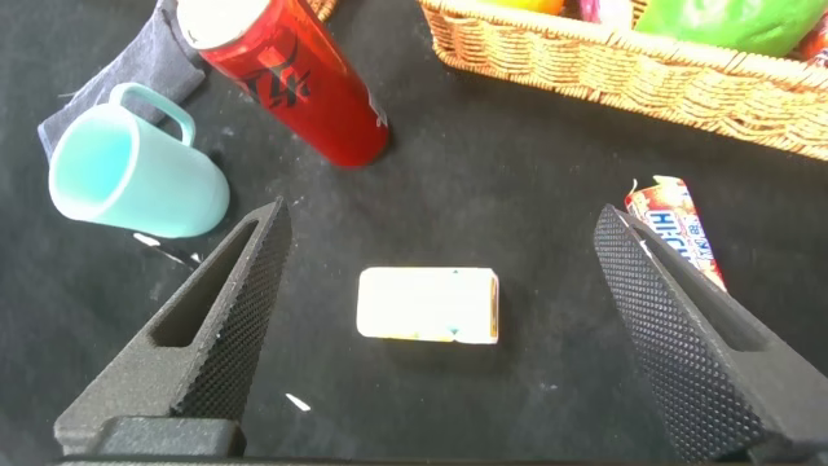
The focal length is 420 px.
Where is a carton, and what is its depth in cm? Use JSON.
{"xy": [427, 307], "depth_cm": 23.7}
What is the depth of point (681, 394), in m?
0.08
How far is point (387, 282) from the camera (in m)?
0.25
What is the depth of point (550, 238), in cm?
26.3
